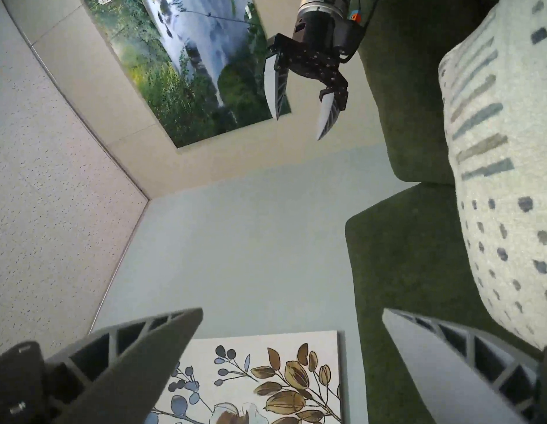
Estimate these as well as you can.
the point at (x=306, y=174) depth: 70 in.
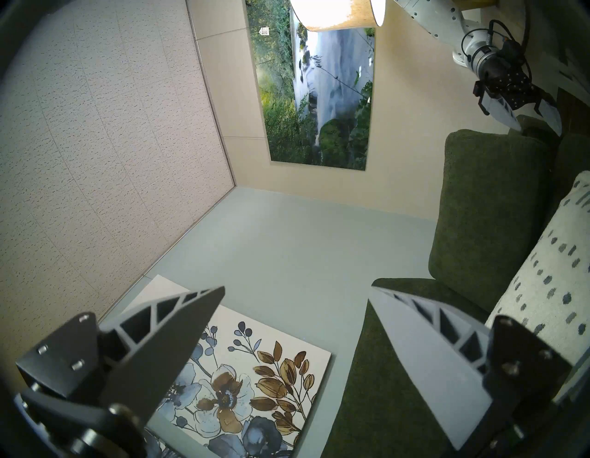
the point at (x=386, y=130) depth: 55 in.
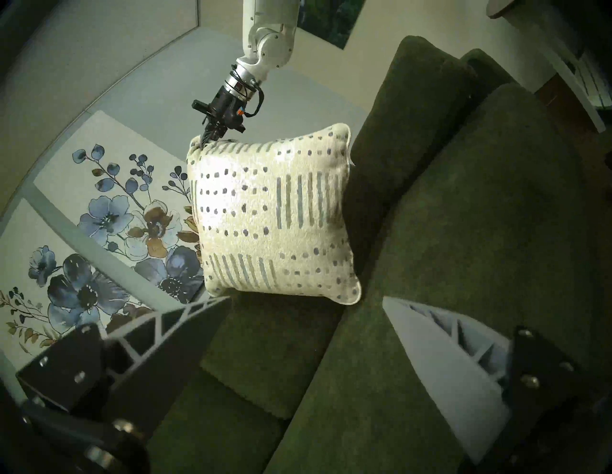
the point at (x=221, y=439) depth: 22 in.
